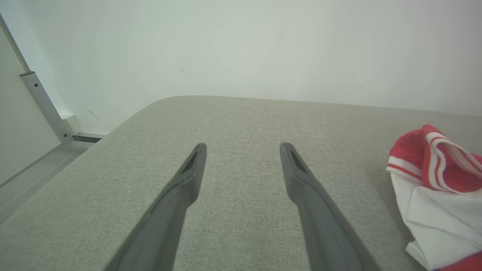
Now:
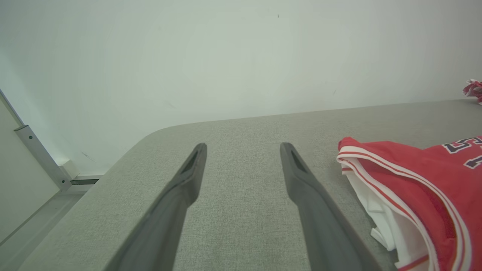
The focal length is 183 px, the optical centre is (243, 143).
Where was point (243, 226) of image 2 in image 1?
[255, 215]
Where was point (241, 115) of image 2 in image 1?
[258, 95]
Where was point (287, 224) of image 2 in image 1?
hidden
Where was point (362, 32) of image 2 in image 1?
[408, 24]
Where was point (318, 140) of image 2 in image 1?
[345, 135]
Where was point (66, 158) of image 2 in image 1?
[70, 112]
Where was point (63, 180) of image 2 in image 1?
[65, 134]
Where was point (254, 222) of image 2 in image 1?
[268, 214]
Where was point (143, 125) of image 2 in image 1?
[153, 89]
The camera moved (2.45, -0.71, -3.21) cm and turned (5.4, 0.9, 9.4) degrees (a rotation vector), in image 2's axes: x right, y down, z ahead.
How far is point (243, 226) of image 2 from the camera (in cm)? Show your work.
Same point in image 1: (255, 215)
Lens distortion: small
With the camera's turn undone = (255, 215) rotated by (-5.4, -0.9, -9.4) degrees = (266, 233)
Shift in x = 266 - 243 = 23 px
Pixels from centre = 266 - 243 = 23 px
Depth = (focal length * move right - pixels from centre * move ahead) / shift = (183 * 2.45 - 23 * (-3.21)) / 23 = (448.35 - (-73.83)) / 23 = 522.18 / 23 = 22.7 cm
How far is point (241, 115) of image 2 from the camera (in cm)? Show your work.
Same point in image 1: (258, 95)
Lens distortion: small
With the camera's turn undone = (258, 95) rotated by (-5.4, -0.9, -9.4) degrees = (248, 111)
Shift in x = 248 - 241 = 7 px, too small to triangulate
Estimated depth ≈ 69.1 cm
